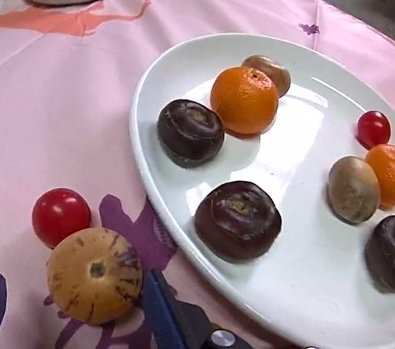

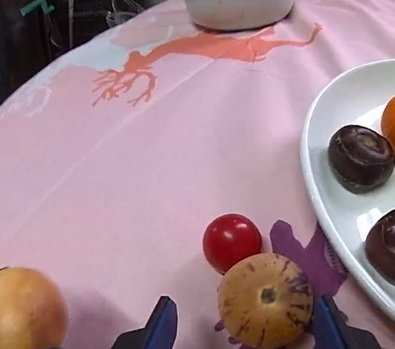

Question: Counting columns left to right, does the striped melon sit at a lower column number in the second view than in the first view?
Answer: No.

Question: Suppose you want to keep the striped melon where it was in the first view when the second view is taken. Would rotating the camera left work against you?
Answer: Yes.

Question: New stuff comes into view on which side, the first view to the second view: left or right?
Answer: Left.

